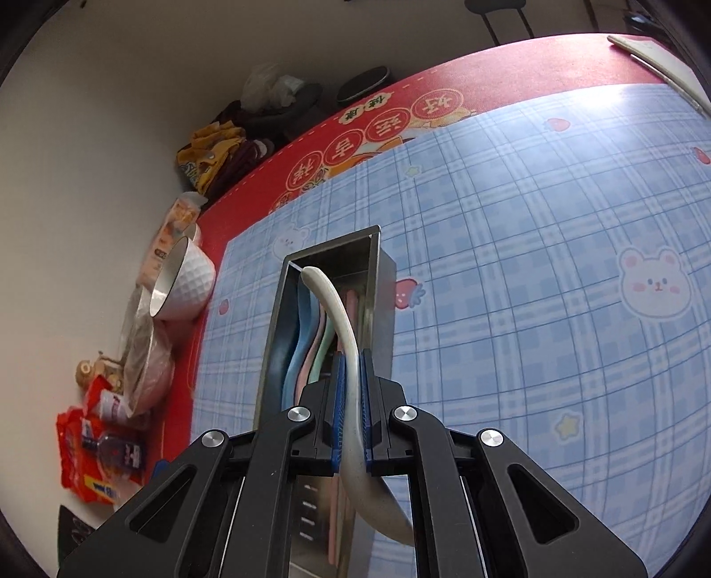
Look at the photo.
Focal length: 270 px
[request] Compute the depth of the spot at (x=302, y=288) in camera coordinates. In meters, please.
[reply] It's about 0.220 m away.
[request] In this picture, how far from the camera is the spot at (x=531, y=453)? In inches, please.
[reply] About 4.2 in.
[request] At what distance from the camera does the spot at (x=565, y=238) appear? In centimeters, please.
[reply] About 13.9 cm.
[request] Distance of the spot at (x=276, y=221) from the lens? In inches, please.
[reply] Close to 14.2 in.
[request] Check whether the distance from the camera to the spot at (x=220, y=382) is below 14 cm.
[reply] No.
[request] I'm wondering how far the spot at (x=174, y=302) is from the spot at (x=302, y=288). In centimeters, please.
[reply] 25.6 cm or so.
